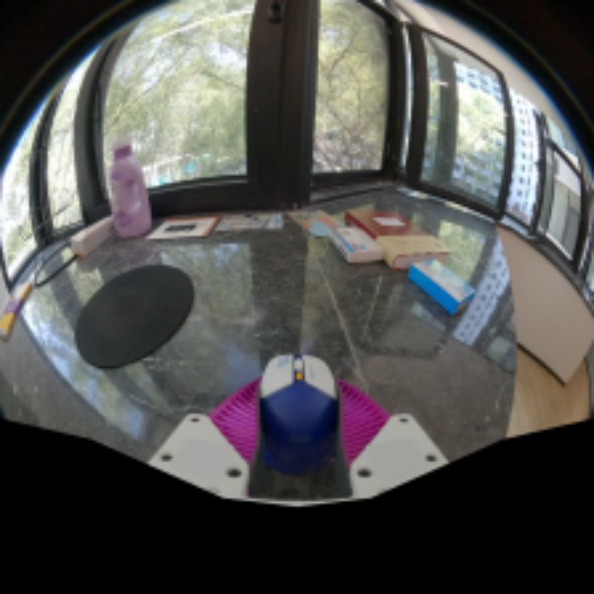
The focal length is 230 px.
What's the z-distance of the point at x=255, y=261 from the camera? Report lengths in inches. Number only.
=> 15
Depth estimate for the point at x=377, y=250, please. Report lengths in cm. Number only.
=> 38
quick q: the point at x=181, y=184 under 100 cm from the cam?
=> Yes
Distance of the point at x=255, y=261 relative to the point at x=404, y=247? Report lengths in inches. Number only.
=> 10
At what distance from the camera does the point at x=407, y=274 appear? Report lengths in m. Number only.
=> 0.36
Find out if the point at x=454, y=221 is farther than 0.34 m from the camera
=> Yes
